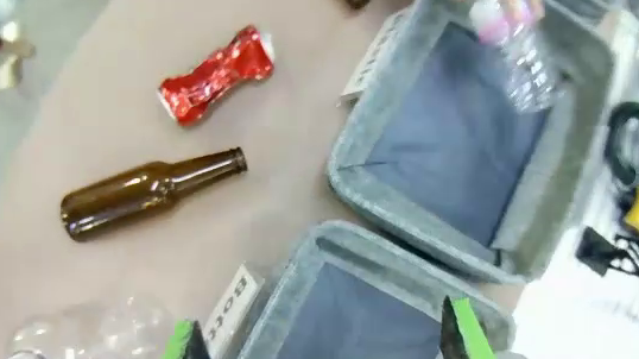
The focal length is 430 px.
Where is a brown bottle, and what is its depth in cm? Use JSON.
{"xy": [145, 190], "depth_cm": 39.0}
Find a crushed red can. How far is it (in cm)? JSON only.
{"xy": [187, 95], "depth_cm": 40.0}
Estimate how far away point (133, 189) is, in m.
0.389
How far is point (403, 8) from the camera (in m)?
0.465
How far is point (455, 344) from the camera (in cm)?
12.4
